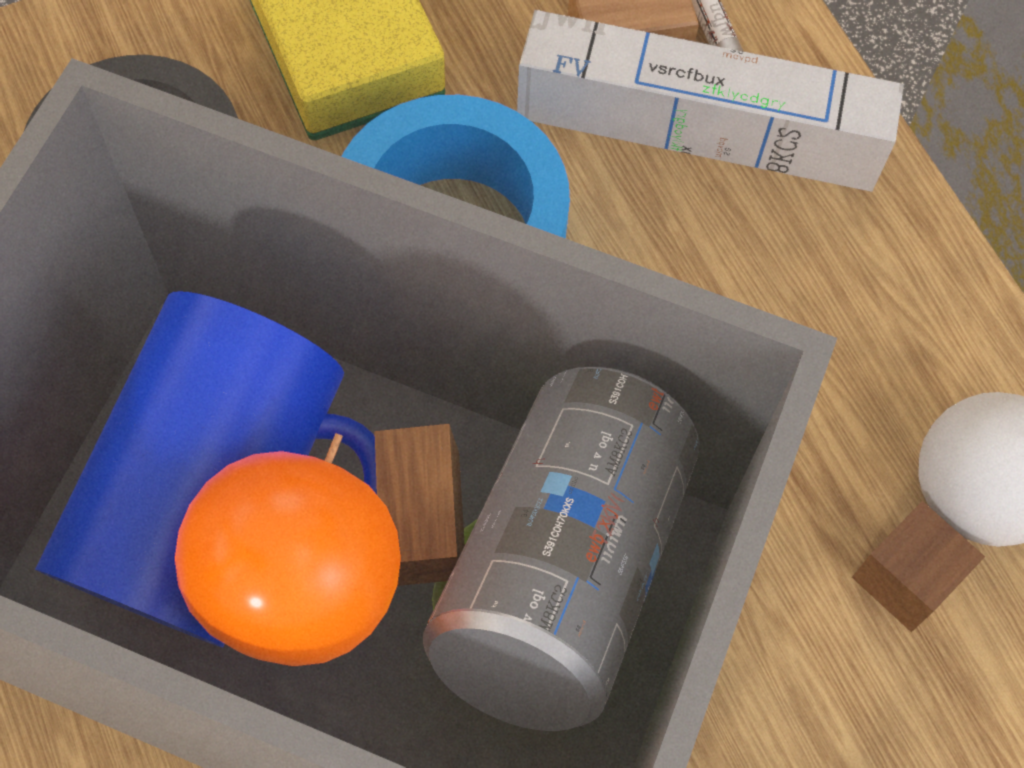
Order the box at pixel (708, 100) and the point at (183, 394) by distance to the camera: which is closest?
=> The point at (183, 394)
Is distance camera to the point at (311, 334) smaller than 30 cm?
=> Nope
Determine whether the mug at pixel (182, 436) is located at a distance greater than 40 cm from the camera.
=> Yep
